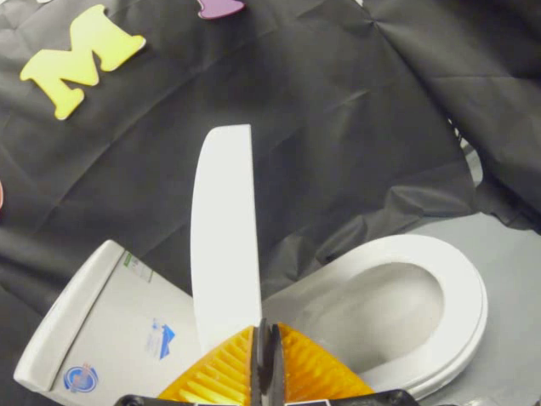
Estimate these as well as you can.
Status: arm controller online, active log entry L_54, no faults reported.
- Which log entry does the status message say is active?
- L_54
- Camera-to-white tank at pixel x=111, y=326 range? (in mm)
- Close to 333 millimeters.
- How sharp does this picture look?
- It is a bit soft and grainy, though the main shapes are still clear.
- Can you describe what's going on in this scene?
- A white toilet with its lid raised appears tilted against a wrinkled black covering, with a yellow letter-shaped piece and a bit of purple near the top. Orange ribbed gripper fingers reach in from the bottom edge, in front of the toilet.
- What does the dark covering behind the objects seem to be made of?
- Thin, creased fabric or plastic sheeting
